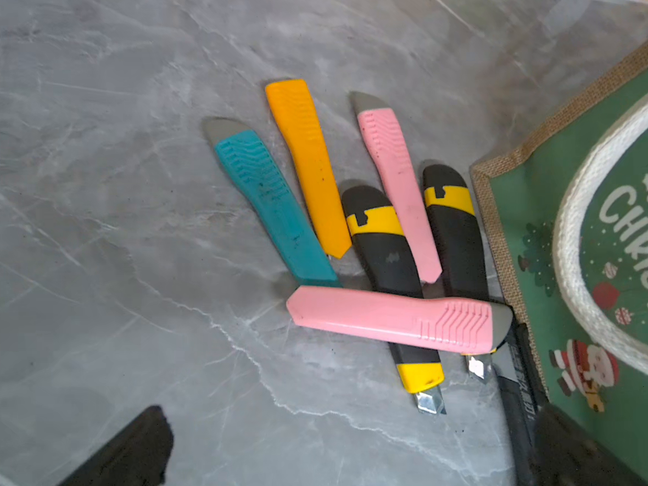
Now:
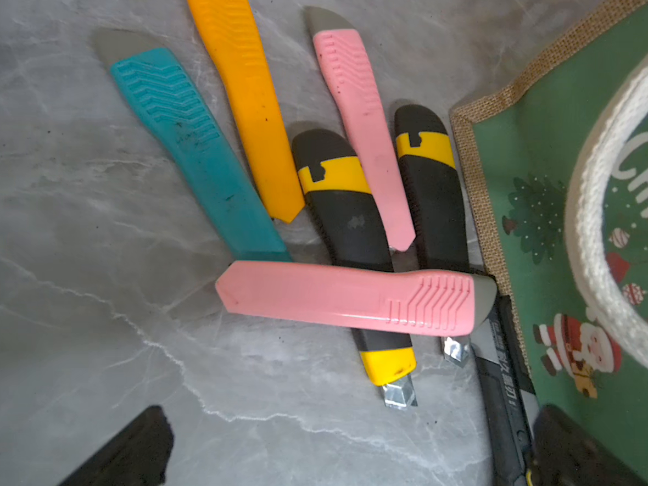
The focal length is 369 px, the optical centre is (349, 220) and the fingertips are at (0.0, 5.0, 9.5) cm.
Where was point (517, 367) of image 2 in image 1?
[534, 385]
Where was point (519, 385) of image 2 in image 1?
[537, 402]
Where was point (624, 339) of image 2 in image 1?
[607, 343]
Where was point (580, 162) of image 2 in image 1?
[560, 208]
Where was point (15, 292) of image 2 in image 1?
[147, 305]
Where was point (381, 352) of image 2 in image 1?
[414, 365]
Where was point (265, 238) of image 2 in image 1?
[322, 269]
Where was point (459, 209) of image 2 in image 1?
[479, 249]
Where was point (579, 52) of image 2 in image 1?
[570, 123]
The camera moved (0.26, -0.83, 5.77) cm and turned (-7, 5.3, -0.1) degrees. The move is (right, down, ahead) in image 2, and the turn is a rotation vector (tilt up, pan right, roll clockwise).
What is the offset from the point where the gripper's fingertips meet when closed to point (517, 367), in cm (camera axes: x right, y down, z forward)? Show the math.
Match in image 1: (534, 385)
Lens distortion: small
Without the rotation = (534, 385) rotated by (7, -5.3, 0.1) degrees = (486, 328)
Parallax in y = 328 − 367 = -39 px
Pixels from centre = 328 − 220 = 108 px
Depth = (focal length × move down − pixels from centre × move ahead) / parallax = (369 × (-0.83) − 108 × 5.77) / (-39) = (-306.27 − 623.16) / (-39) = -929.43 / (-39) = 23.8 cm
Right of the camera ≈ 10.8 cm
Down from the camera ≈ 8.9 cm
From the fingertips = (right, down, depth) − fingertips = (10.8, 8.9, 23.8) − (0.0, 5.0, 9.5) = (10.8, 3.9, 14.3) cm
Would the fingertips close on that exact spot? no
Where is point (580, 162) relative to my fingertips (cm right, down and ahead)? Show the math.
Match in image 1: (560, 208)
Lens distortion: small
Without the rotation = (560, 208) rotated by (7, -5.3, 0.1) degrees = (519, 164)
Parallax in x = 519 − 580 = -61 px
Pixels from centre = 519 − 349 = 170 px
Depth = (focal length × move right − pixels from centre × move ahead) / parallax = (369 × 0.26 − 170 × 5.77) / (-61) = (95.94 − 980.9) / (-61) = -884.96 / (-61) = 14.5 cm
Right of the camera ≈ 9.1 cm
Down from the camera ≈ -2.1 cm
From the fingertips = (right, down, depth) − fingertips = (9.1, -2.1, 14.5) − (0.0, 5.0, 9.5) = (9.1, -7.1, 5.0) cm
Would the fingertips close on that exact spot? no
